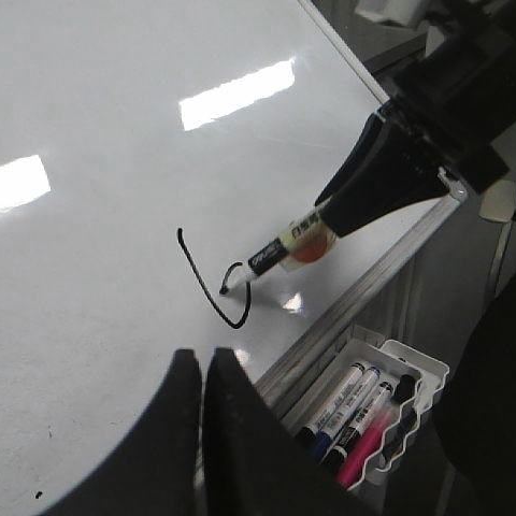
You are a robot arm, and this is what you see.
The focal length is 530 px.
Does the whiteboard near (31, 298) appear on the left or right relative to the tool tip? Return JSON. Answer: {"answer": "left"}
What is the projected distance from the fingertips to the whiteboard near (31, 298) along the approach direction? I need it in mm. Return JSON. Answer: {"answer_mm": 176}
